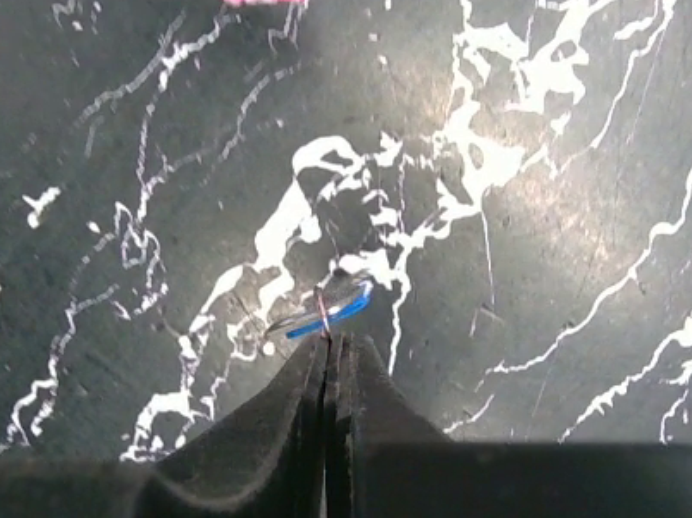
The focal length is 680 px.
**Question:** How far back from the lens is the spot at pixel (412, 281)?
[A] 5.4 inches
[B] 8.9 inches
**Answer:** B

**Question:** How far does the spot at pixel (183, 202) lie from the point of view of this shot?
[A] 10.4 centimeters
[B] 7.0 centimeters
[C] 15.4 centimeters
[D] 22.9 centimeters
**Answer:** D

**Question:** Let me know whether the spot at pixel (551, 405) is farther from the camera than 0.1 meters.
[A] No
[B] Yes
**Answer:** B

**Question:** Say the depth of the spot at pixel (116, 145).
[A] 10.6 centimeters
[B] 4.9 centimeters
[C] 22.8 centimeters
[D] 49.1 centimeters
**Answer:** C

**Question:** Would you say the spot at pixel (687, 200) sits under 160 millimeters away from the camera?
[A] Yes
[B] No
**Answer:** B

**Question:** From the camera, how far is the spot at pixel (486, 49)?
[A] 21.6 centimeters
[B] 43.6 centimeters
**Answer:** A

